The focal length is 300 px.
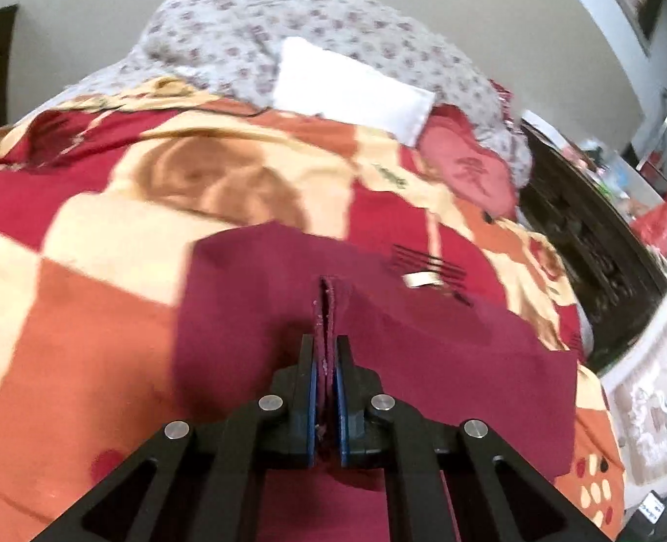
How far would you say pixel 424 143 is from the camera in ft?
2.45

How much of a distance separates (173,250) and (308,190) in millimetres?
179

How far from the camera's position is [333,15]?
0.57 metres

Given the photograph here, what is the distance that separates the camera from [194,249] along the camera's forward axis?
168 mm

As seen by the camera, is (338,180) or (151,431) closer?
(151,431)

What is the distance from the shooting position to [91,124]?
0.840ft

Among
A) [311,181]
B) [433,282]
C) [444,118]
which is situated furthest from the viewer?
[444,118]

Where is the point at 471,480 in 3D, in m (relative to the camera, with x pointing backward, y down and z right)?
(-0.051, 0.047, 0.031)

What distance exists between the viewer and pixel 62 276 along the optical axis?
13.6 centimetres

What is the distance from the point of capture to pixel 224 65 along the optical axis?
1.876 feet

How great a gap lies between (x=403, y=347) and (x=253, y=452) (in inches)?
5.49

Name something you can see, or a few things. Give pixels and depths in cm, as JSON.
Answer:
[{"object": "white neck label", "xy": [417, 279], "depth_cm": 27.4}]

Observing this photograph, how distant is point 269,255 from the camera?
18.8cm

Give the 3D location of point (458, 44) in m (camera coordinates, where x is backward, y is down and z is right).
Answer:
(-0.853, -0.879, 0.494)

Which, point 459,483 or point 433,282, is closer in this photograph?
point 459,483

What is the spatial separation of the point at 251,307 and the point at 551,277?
745 mm

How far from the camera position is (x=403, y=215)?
39.4cm

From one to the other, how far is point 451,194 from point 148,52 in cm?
82.3
